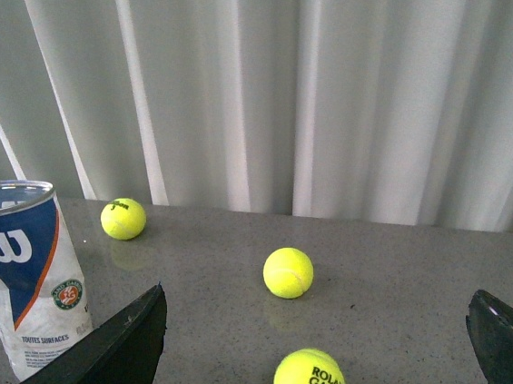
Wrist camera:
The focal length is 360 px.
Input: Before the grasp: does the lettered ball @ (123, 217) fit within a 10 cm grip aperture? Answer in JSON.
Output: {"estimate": true}
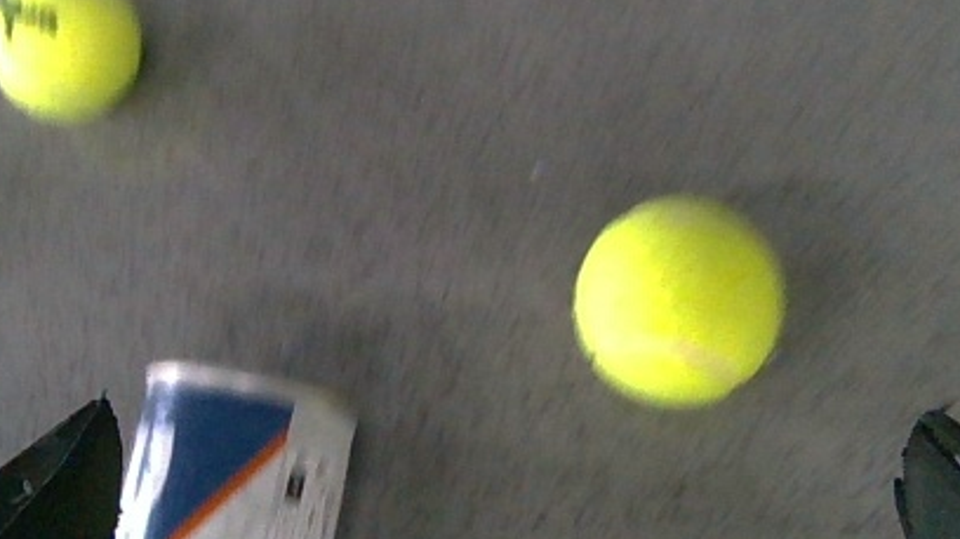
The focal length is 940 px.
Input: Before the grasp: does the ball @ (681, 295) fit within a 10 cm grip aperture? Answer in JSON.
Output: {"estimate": true}
